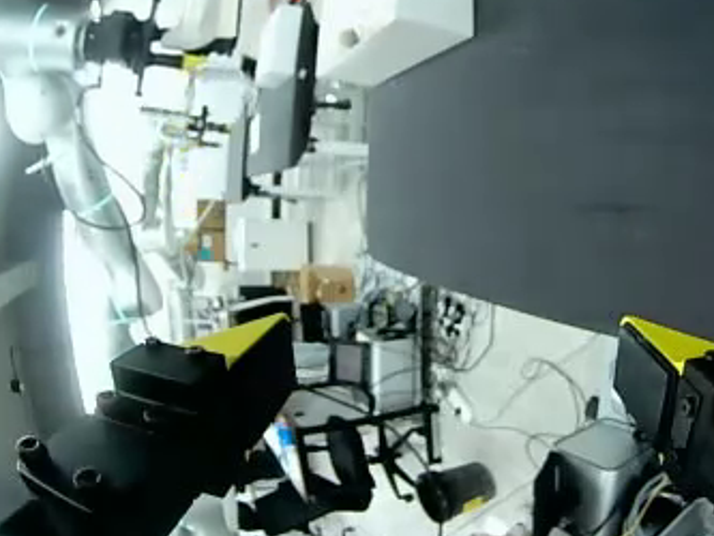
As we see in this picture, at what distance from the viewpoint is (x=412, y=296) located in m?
2.224

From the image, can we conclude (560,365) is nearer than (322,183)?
Yes

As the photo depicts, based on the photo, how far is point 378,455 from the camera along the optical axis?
253.0cm

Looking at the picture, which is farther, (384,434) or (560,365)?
(384,434)

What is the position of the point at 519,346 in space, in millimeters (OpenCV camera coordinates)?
(608, 320, 1665)

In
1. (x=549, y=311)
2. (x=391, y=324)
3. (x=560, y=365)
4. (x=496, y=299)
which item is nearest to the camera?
(x=549, y=311)

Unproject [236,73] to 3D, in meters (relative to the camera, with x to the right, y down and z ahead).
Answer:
(-1.090, -1.578, 3.554)

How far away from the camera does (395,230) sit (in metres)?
0.896

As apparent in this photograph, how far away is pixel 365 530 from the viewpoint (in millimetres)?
3570

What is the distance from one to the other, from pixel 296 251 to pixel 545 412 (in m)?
2.982

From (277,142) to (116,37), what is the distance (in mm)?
1496

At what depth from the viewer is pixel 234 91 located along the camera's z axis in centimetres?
443.0

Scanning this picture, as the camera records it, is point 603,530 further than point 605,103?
Yes

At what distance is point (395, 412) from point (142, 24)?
198.7 cm

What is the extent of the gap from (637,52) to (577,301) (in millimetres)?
289

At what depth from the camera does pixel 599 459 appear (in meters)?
0.970

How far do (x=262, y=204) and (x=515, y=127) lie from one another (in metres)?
4.081

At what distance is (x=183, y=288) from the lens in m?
1.896

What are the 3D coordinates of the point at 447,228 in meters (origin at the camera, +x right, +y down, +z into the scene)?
(0.146, -0.064, 0.726)

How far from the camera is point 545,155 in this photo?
509 mm

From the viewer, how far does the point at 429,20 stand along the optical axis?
58.3 centimetres

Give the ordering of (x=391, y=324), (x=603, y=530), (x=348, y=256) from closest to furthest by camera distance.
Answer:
1. (x=603, y=530)
2. (x=391, y=324)
3. (x=348, y=256)

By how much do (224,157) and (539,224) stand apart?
4.383m
